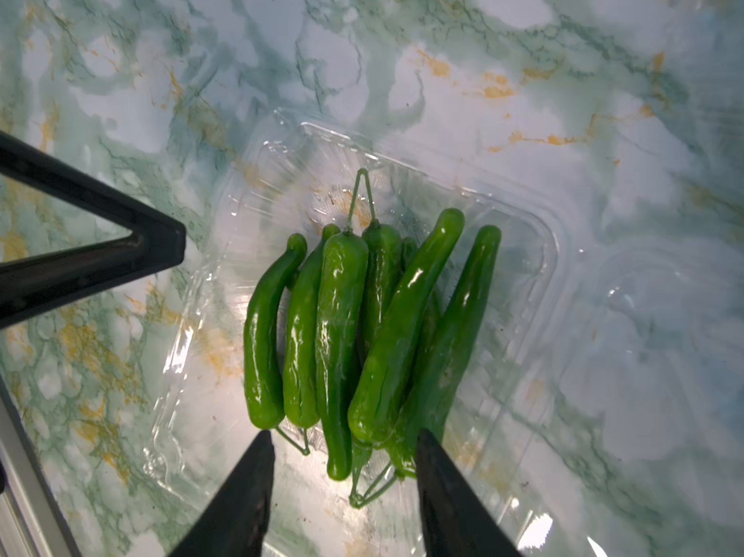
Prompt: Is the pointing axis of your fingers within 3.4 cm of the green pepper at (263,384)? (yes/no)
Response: no

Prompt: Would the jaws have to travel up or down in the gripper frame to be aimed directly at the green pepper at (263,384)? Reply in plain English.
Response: In gripper coordinates, the vertical direction toward the green pepper at (263,384) is down.

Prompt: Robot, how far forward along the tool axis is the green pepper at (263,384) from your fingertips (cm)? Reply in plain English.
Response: The forward offset of the green pepper at (263,384) from the gripper's fingertips along the tool axis is 6.0 cm.

